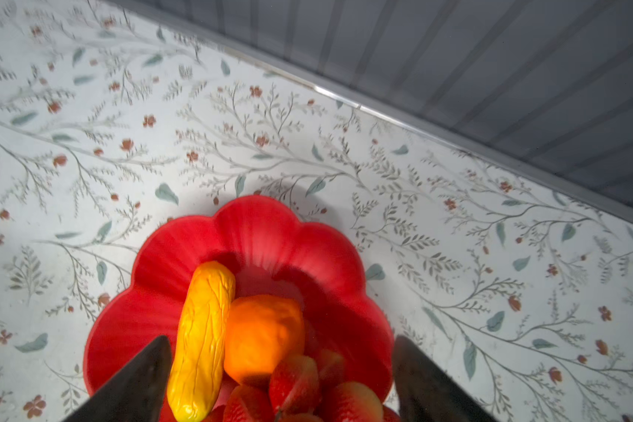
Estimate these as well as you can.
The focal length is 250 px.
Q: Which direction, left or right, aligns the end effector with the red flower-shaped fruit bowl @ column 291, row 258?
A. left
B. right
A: B
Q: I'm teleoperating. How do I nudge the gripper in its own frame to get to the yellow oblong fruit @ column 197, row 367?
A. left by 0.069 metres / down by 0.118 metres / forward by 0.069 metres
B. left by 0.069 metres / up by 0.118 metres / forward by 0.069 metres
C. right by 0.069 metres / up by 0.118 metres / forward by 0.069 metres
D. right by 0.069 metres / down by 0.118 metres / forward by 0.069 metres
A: A
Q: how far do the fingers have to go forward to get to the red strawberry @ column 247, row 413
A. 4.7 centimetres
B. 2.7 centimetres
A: B
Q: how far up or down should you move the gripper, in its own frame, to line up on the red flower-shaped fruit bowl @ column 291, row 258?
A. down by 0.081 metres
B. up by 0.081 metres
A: A
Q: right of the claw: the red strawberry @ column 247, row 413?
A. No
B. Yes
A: A
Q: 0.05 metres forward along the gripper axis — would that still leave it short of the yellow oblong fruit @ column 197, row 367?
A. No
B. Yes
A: B
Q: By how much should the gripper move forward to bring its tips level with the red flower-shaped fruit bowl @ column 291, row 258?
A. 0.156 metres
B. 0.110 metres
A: A
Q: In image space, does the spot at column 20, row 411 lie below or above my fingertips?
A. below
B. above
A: A
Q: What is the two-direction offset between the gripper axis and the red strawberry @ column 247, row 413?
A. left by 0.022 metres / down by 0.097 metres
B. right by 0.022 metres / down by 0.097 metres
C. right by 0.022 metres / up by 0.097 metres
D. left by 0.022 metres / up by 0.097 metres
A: A
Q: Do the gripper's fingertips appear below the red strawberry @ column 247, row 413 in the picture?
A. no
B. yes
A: A
